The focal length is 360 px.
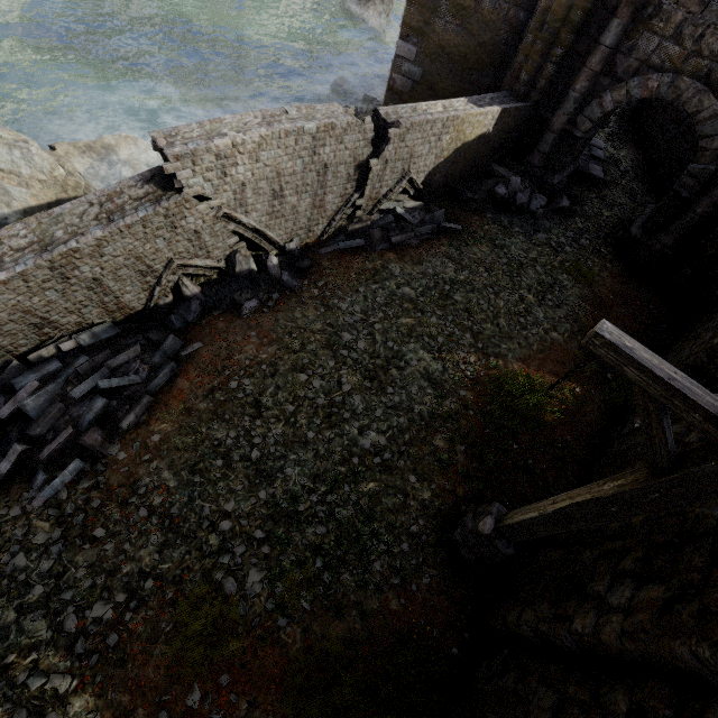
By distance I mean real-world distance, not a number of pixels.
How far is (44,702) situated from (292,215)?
8.96 metres

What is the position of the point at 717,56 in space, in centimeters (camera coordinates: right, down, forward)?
(803, -678, 805)

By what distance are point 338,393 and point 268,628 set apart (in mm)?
3953

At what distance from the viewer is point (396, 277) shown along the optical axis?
30.0 feet

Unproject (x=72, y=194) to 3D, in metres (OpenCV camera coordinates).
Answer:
(-8.35, -4.79, 10.45)

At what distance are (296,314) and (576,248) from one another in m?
8.85

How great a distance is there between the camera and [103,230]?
19.8ft

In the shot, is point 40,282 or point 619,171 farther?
point 619,171

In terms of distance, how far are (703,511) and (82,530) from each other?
8.43 meters

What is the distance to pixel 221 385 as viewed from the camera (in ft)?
23.1

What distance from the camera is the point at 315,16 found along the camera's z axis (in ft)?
78.5

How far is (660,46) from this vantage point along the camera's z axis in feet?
28.0

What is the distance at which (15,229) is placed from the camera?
5848 millimetres

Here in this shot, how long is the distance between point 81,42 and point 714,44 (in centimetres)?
2609

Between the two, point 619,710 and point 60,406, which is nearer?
point 619,710

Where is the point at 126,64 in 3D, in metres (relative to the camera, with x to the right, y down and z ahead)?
(-11.92, -15.07, 18.38)

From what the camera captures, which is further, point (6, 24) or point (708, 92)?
point (6, 24)

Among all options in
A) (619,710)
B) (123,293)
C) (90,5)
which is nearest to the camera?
(619,710)

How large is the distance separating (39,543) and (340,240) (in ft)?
27.2

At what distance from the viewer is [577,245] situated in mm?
11031

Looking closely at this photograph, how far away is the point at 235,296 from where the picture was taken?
8164 millimetres

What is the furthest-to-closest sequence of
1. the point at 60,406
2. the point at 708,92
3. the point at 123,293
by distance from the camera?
the point at 708,92
the point at 123,293
the point at 60,406

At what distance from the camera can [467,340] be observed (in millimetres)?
8516
